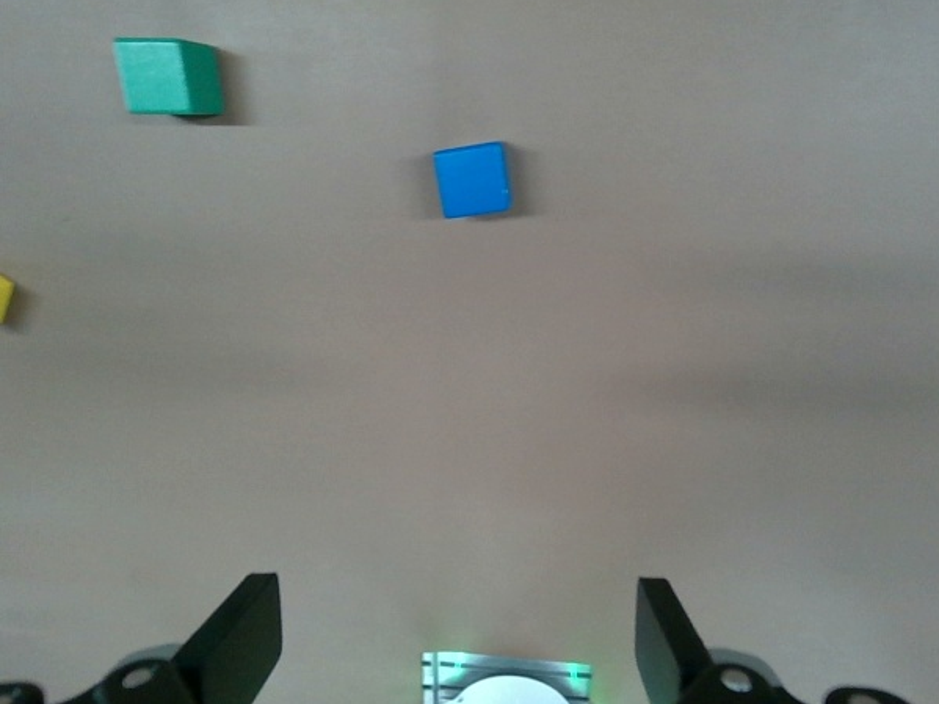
What is the Euclidean distance from the gripper fingertips to the green cube at (168, 77)?
A: 26.5 cm
B: 45.0 cm
Answer: B
Teleop check: in the wrist view, should I jog up or down to line up with the blue cube at (472, 173), and how far?
A: 17.3 cm up
B: 17.3 cm down
Answer: A
What's the forward offset of the blue cube at (472, 173) from the fingertips along the tool axis?
A: 65.7 cm
B: 31.0 cm
Answer: B
